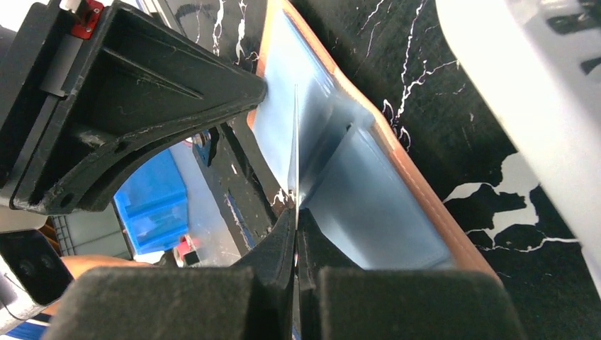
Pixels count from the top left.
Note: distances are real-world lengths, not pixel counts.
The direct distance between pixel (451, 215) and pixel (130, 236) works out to 0.591 meters.
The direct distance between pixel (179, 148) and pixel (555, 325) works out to 0.504 meters.
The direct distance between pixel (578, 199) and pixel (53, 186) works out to 0.167 meters.
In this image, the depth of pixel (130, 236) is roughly 0.562 meters.
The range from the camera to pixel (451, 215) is 0.112 meters.
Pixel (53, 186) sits 0.128 meters from the camera.
